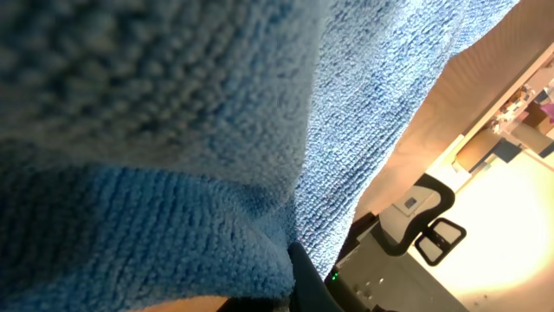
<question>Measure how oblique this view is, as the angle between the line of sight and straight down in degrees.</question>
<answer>64</answer>
